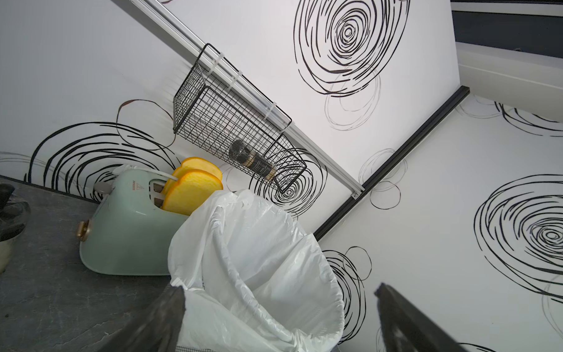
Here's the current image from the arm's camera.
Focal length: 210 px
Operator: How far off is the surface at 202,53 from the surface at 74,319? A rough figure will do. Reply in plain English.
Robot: About 48 cm apart.
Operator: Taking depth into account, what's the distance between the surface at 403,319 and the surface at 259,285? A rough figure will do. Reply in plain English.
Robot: ~43 cm
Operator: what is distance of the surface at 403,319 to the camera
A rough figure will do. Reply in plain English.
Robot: Looks like 8 cm.
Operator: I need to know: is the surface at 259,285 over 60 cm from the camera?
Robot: no
